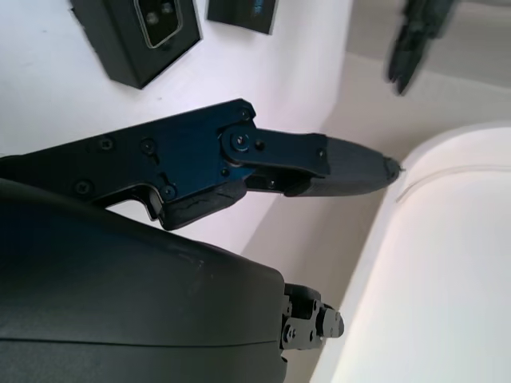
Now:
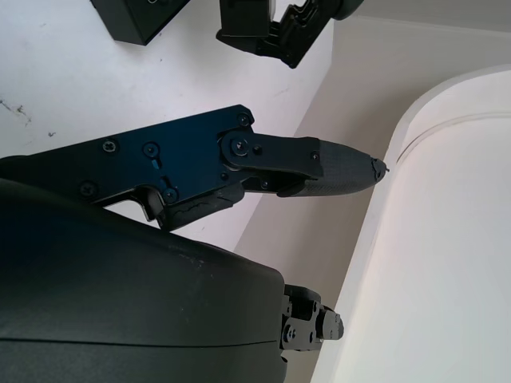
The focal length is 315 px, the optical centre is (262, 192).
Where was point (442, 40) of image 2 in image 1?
[445, 88]
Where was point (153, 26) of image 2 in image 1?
[152, 69]
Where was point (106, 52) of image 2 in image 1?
[99, 91]
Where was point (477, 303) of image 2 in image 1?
[479, 367]
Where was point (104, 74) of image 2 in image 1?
[94, 114]
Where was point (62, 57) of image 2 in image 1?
[48, 97]
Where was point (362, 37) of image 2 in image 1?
[366, 78]
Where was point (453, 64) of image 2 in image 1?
[456, 112]
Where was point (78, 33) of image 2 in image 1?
[69, 73]
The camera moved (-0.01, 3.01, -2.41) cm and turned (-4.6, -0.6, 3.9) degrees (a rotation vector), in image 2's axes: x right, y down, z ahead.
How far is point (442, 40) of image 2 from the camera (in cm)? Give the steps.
Match in image 1: (445, 88)
Lens distortion: small
Without the rotation = (445, 88) rotated by (4.6, 0.6, -3.9) degrees = (447, 45)
Shift in x = 447 - 442 = 5 px, too small to triangulate
Estimated depth ~ 99.6 cm
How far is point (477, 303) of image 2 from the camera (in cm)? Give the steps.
Match in image 1: (479, 367)
Lens distortion: small
Without the rotation = (479, 367) rotated by (4.6, 0.6, -3.9) degrees = (486, 322)
Shift in y = 322 - 303 = 19 px
Pixels from centre = 322 - 192 = 130 px
Depth = (focal length * move down - pixels from centre * move ahead) / shift = (315 * 3.01 - 130 * (-2.41)) / 19 = (948.15 - (-313.3)) / 19 = 1261.45 / 19 = 66.4 cm
